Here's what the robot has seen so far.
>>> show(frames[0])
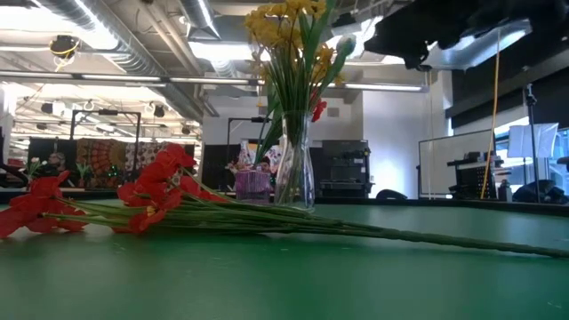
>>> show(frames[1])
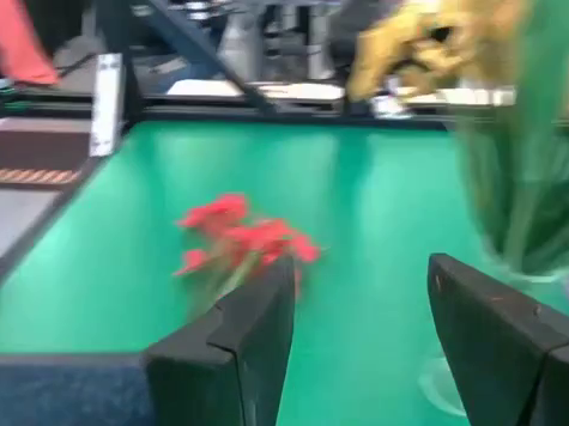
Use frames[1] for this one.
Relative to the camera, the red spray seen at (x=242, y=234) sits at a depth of 37.7cm.
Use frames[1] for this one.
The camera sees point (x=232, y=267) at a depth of 36.4cm.
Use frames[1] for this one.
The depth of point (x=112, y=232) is 43.9cm.
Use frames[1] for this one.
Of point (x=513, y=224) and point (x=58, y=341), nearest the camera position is point (x=513, y=224).
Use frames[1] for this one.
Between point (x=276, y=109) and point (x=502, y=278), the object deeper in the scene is point (x=276, y=109).
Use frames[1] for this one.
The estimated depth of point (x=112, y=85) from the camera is 57.9cm.
